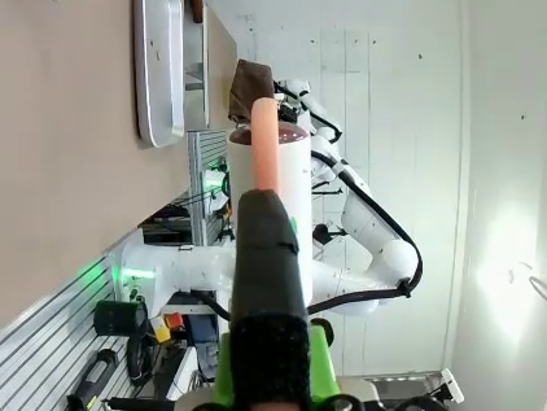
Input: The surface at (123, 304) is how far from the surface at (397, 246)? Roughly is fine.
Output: ~0.66 m.
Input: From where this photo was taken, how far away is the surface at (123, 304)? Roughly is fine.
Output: ~0.97 m.
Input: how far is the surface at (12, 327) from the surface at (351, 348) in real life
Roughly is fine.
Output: ~4.21 m.
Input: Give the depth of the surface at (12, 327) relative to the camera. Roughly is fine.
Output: ~0.63 m.
